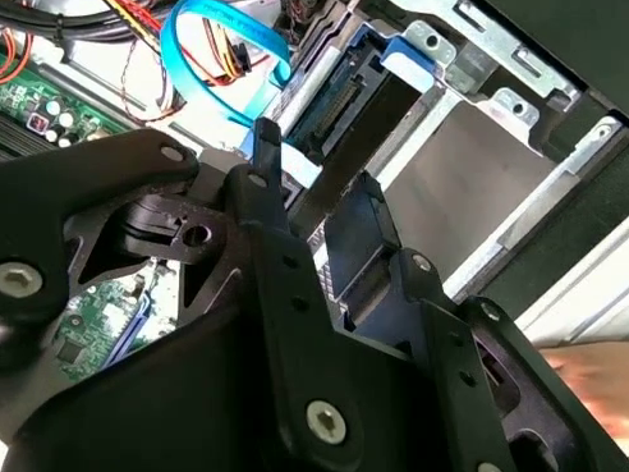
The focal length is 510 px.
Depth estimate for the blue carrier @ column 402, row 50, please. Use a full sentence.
The estimated depth of the blue carrier @ column 402, row 50 from the camera is 14.7 cm.

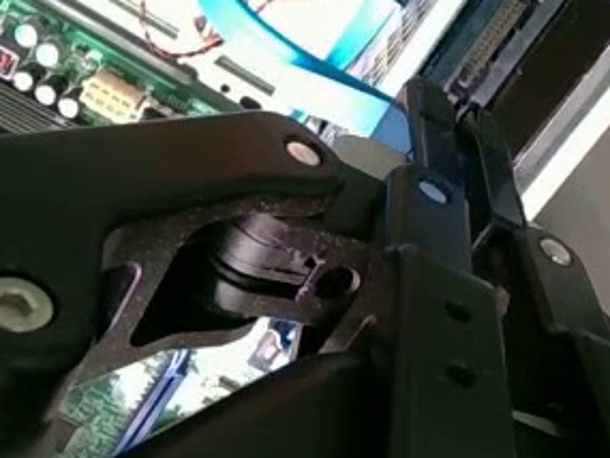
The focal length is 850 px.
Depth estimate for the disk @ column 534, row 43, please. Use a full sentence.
The estimated depth of the disk @ column 534, row 43 from the camera is 16.4 cm.

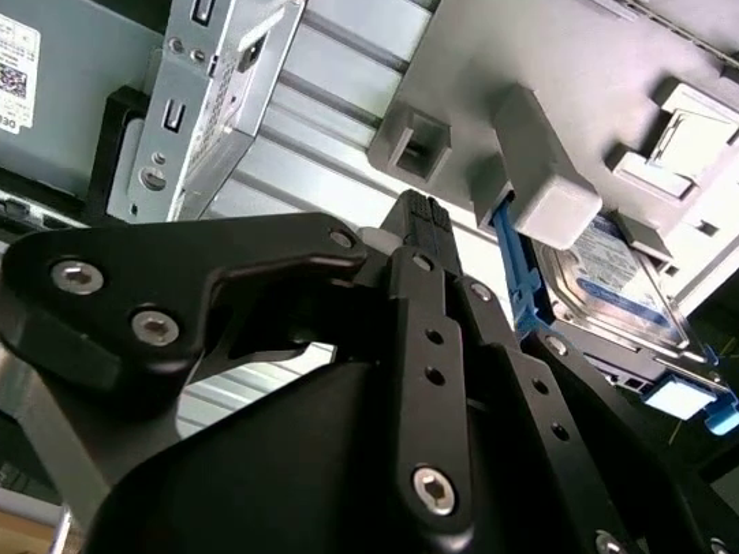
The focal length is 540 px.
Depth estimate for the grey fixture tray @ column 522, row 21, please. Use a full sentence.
The estimated depth of the grey fixture tray @ column 522, row 21 from the camera is 30.3 cm.

